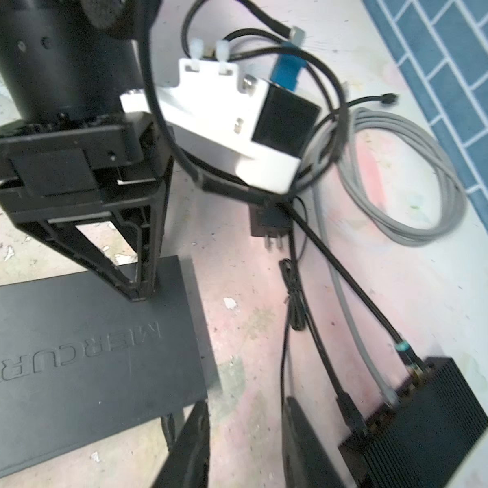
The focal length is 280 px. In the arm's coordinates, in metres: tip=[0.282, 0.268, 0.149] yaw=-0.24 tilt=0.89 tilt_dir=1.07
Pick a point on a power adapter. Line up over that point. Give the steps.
Power adapter: at (267, 220)
Going straight down, the gripper lands at: (190, 392)
Offset right in the picture ≈ 0.061 m
Offset up in the picture ≈ 0.133 m
Picture right, in the arm's axes = (cos(yaw), sin(yaw)) = (cos(-0.24), sin(-0.24)) = (0.971, -0.238)
Picture up, in the arm's axes = (-sin(yaw), cos(yaw)) = (0.238, 0.971)
Move = offset right * picture right + offset up * picture up = 0.061 * (0.971, -0.238) + 0.133 * (0.238, 0.971) = (0.091, 0.115) m
Target = tip + move = (0.282, 0.268) + (0.091, 0.115) = (0.373, 0.383) m
Length of the move = sqrt(0.091^2 + 0.115^2) = 0.147 m
Already lined up (within 0.02 m)? 0.147 >= 0.02, so no
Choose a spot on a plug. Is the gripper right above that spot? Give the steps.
Plug: at (168, 424)
Going straight down, the gripper lands at: (190, 392)
Offset right in the picture ≈ -0.012 m
Offset up in the picture ≈ -0.020 m
Picture right, in the arm's axes = (cos(yaw), sin(yaw)) = (cos(-0.24), sin(-0.24)) = (0.971, -0.238)
Picture up, in the arm's axes = (-sin(yaw), cos(yaw)) = (0.238, 0.971)
Move = offset right * picture right + offset up * picture up = -0.012 * (0.971, -0.238) + (-0.020) * (0.238, 0.971) = (-0.016, -0.017) m
Target = tip + move = (0.282, 0.268) + (-0.016, -0.017) = (0.266, 0.251) m
Length of the move = sqrt((-0.016)^2 + (-0.017)^2) = 0.023 m
Lined up (within 0.02 m)? 0.023 >= 0.02, so no
